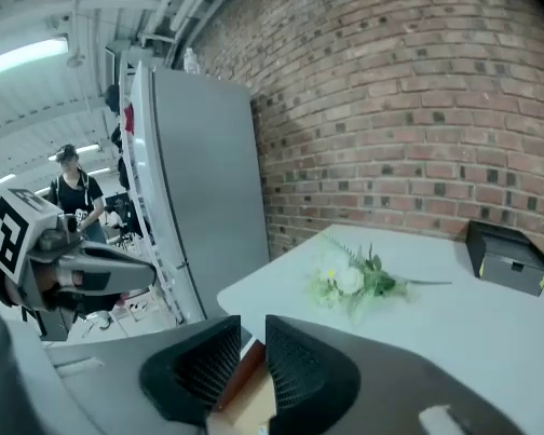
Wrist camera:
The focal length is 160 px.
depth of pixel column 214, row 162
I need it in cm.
I'd say 67.8 cm.
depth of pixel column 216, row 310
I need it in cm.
I'd say 72.3 cm.
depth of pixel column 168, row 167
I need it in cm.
I'd say 53.8 cm.
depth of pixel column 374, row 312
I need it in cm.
I'd say 22.8 cm.
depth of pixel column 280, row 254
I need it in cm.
I'd say 102.2 cm.
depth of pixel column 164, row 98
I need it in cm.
I'd say 48.7 cm.
